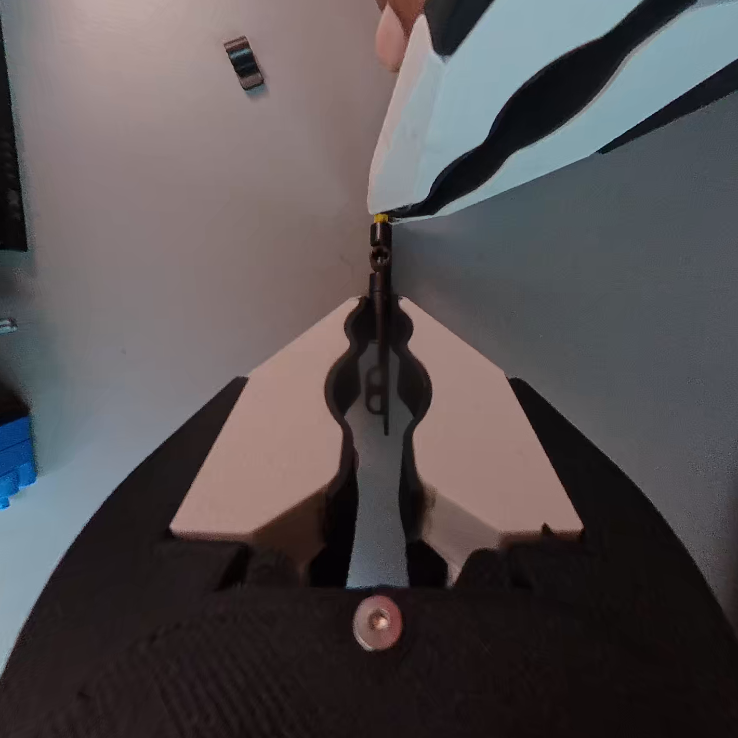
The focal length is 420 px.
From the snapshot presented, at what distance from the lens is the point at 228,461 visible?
0.254 feet

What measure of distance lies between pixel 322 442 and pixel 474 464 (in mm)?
28

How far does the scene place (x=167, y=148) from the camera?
0.142 metres

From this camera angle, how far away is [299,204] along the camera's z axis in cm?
14.8

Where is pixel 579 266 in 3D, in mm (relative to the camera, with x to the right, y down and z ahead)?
(81, -40, 157)

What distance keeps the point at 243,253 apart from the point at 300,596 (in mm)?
123

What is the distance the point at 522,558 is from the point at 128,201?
160 mm

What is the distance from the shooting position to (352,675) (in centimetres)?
4.9

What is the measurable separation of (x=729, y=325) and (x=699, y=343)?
0.014 metres

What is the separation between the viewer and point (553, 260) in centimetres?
15.6

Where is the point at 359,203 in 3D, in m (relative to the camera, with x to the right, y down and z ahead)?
(-0.003, -0.061, 0.149)

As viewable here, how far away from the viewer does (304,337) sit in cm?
10.9

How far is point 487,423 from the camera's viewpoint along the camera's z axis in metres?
0.084

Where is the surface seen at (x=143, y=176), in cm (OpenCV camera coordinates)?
(-7.8, -6.8, 14.3)

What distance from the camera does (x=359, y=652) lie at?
51 millimetres

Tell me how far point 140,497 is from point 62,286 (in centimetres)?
11.4

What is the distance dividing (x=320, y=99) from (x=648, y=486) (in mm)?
197

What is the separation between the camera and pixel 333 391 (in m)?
0.094
